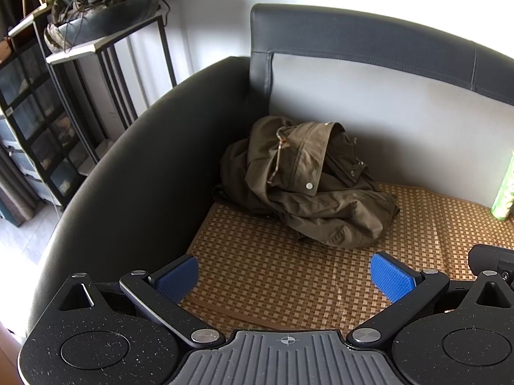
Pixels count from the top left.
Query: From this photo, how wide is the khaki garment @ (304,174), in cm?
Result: Around 26.1 cm.
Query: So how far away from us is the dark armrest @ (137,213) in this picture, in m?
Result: Around 0.483 m.
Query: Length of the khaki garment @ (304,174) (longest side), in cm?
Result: Around 43.4 cm.
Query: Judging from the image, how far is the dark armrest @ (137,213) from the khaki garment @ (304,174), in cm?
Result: Around 35.2 cm.
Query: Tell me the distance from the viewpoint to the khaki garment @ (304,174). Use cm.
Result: Around 57.4 cm.
